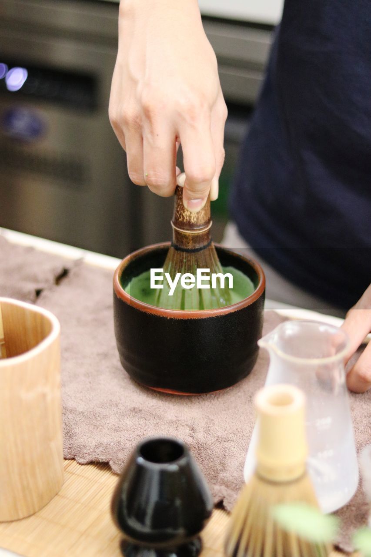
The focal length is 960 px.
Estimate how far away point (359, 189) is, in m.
0.937
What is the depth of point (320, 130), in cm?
93.8
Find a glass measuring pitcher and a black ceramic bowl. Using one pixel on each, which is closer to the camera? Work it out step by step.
Glass measuring pitcher: at (324, 404), depth ≈ 61.5 cm
Black ceramic bowl: at (186, 331), depth ≈ 71.1 cm
Depths: 61.5 < 71.1
Closer to the camera: glass measuring pitcher
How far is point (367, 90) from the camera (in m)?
0.889
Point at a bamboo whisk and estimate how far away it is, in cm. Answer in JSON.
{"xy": [190, 260], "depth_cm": 75.5}
